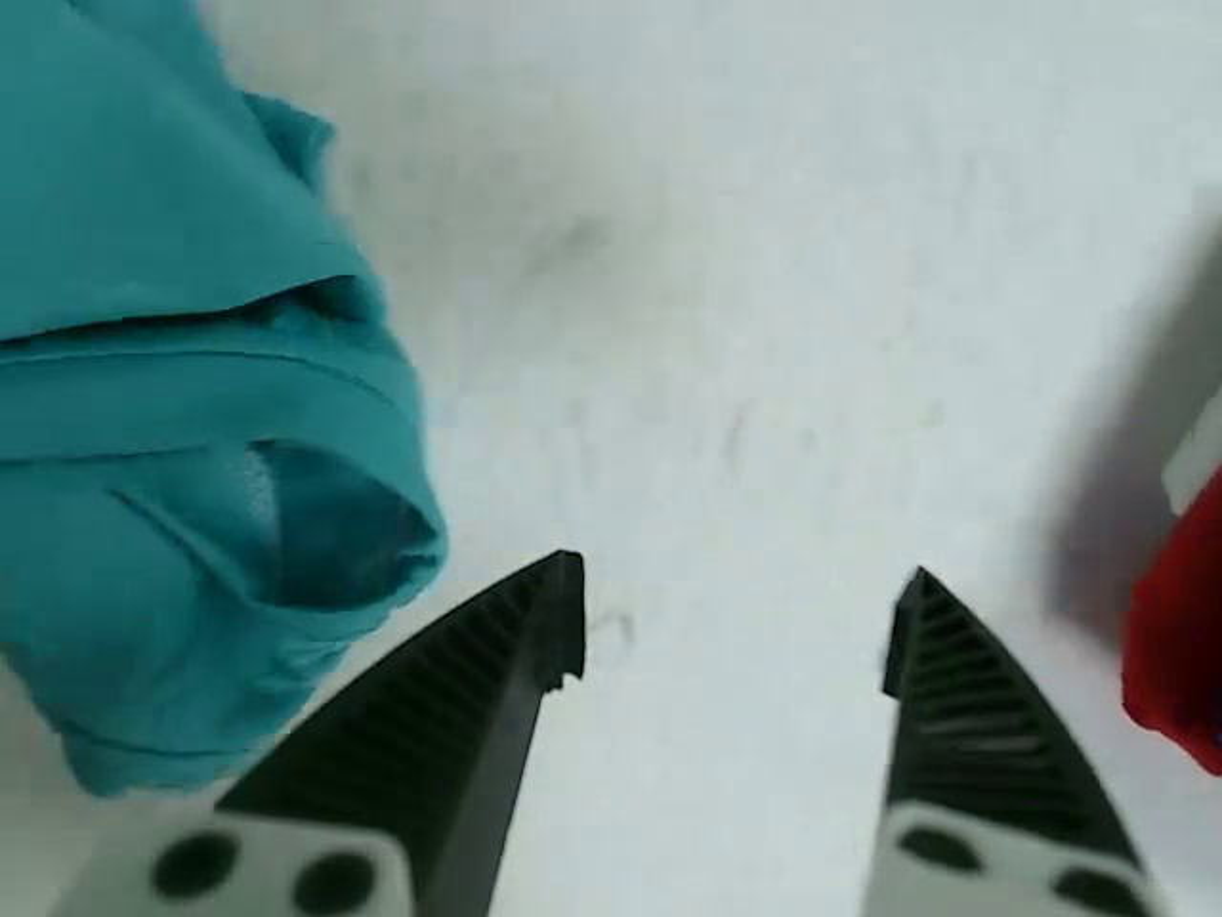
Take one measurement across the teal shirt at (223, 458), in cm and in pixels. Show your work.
True span ≈ 14.8 cm
Edge pixels: (223, 71), (223, 772)
Span in pixels = 772 - 71 = 701 px
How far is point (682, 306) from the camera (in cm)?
20.0
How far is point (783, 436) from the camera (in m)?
0.203
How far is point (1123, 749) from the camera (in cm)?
21.3
